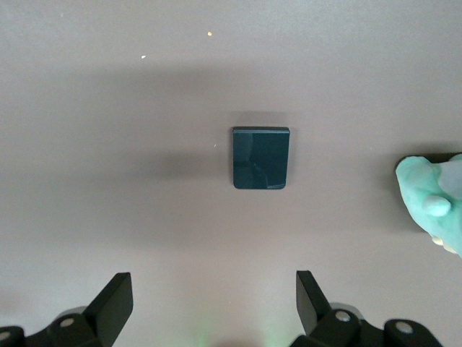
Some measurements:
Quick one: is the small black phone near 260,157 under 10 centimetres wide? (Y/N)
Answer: Y
